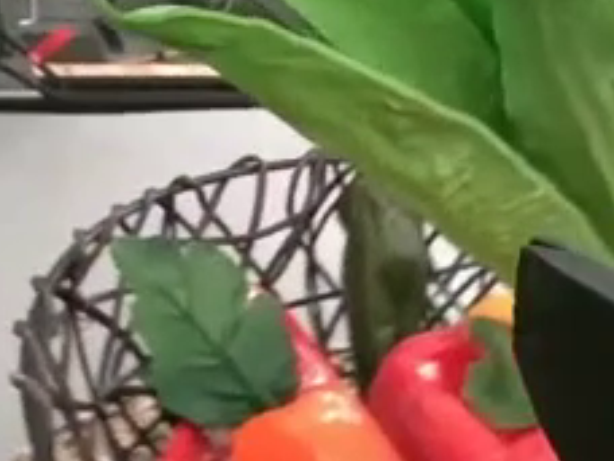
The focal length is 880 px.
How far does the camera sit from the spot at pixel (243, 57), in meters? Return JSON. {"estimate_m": 0.138}
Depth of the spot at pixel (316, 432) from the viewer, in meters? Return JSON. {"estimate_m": 0.247}
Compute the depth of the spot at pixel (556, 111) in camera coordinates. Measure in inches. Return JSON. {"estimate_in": 7.5}
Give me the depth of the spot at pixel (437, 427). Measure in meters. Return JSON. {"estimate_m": 0.269}
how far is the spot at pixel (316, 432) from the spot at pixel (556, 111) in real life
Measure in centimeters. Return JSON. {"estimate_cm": 10.9}
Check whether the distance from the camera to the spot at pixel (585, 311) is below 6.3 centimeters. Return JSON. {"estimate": false}
